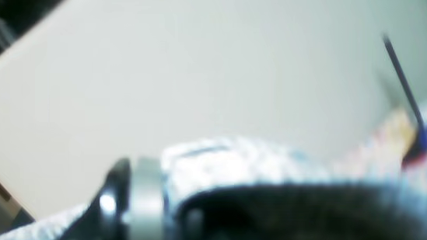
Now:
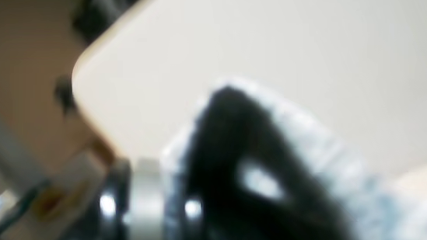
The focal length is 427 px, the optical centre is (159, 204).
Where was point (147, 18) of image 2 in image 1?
[21, 56]
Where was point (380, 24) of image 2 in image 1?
[228, 70]
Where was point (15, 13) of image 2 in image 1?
out of view
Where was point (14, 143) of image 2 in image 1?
out of view
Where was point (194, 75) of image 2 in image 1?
[71, 110]
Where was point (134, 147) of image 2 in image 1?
[15, 177]
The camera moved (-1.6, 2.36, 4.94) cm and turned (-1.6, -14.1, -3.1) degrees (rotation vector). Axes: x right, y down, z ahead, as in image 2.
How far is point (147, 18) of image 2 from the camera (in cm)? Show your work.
Same point in image 1: (21, 56)
Lens distortion: small
Corrected for the turn = (21, 56) rotated by (1.6, 14.1, 3.1) degrees = (138, 45)
Parallax in y = 45 - 18 = 27 px
Pixels from centre = 45 - 204 = -159 px
Depth = (focal length * move down - pixels from centre * move ahead) / parallax = (427 * 2.36 - (-159) * 4.94) / 27 = (1007.72 - (-785.46)) / 27 = 1793.18 / 27 = 66.4 cm
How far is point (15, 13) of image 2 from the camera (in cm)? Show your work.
Same point in image 1: out of view, so can't triangulate
Depth by eye ≈ 405.6 cm
